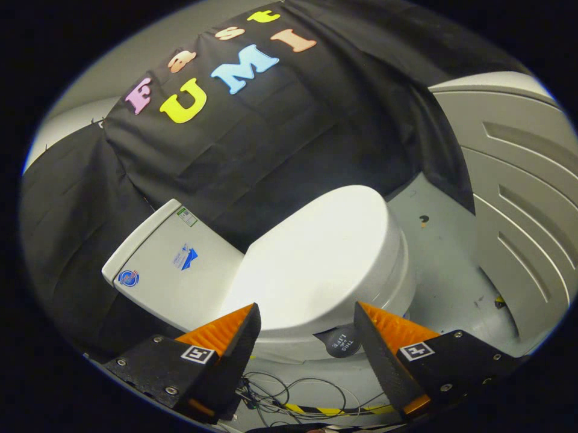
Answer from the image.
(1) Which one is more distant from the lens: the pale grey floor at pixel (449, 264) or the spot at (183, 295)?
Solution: The pale grey floor at pixel (449, 264)
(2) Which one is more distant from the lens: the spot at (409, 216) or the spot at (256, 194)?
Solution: The spot at (256, 194)
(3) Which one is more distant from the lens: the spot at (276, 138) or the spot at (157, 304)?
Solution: The spot at (276, 138)
